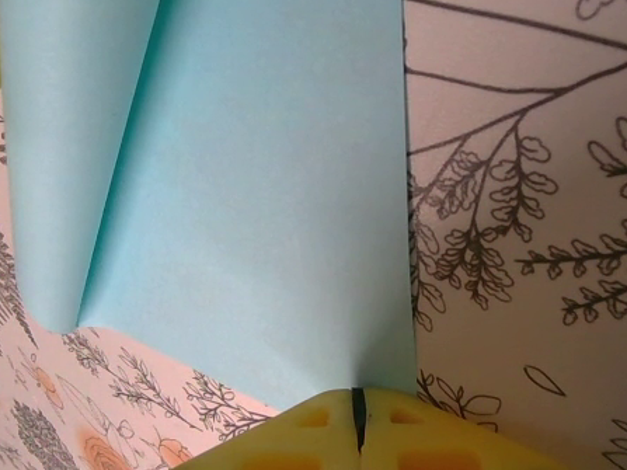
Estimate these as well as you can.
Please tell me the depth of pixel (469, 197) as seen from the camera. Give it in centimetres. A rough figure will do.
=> Approximately 7 centimetres.
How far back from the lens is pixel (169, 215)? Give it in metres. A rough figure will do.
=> Approximately 0.11 metres.
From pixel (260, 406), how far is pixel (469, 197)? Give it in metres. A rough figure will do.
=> Approximately 0.07 metres.
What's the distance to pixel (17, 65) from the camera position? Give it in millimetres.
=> Approximately 83 millimetres.
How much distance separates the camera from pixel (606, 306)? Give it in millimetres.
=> Approximately 60 millimetres.
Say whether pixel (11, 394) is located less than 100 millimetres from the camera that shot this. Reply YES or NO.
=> NO.
